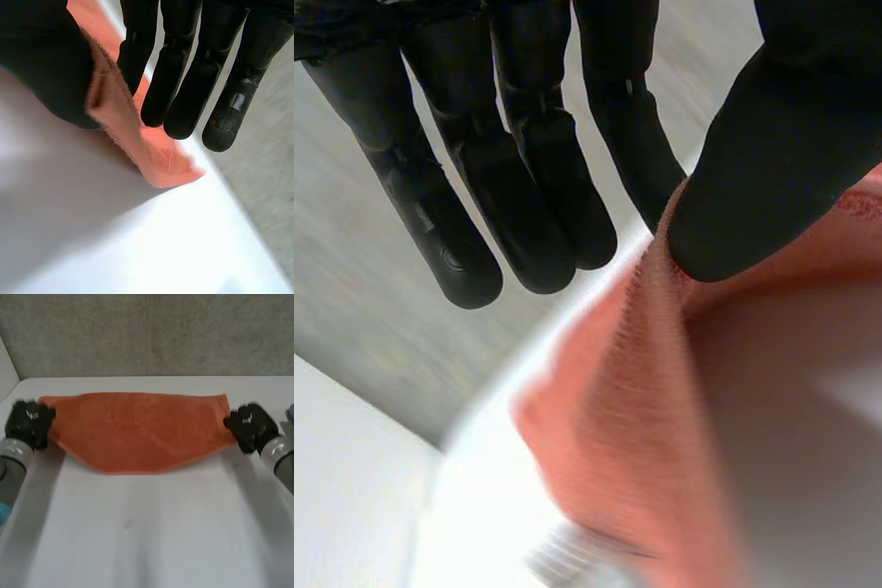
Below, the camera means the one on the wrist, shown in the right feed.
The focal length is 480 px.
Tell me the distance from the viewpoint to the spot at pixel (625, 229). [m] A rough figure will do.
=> Depth: 0.65 m.
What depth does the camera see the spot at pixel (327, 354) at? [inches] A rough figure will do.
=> Depth: 24 in.
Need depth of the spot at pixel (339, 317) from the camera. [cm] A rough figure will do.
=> 60 cm or so.
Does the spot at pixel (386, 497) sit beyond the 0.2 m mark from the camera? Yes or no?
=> Yes
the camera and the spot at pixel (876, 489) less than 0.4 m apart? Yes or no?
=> Yes
